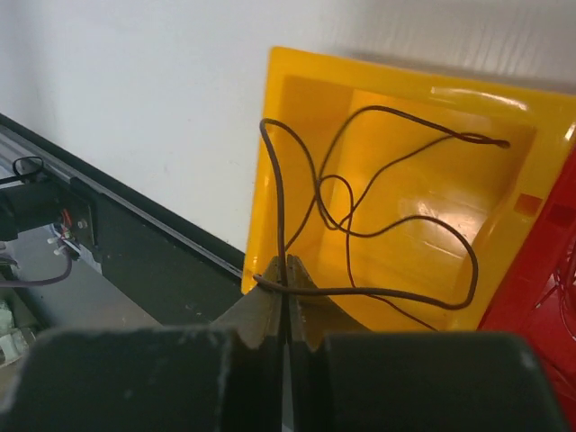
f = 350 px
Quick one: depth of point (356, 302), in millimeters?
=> About 239 mm.
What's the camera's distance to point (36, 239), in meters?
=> 0.637 m.
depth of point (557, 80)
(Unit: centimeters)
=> That's 16.1 cm.
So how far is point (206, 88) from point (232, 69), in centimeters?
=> My estimate is 3.3 cm.
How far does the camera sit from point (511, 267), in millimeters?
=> Depth: 125 mm.
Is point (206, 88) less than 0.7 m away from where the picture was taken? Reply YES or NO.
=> YES.
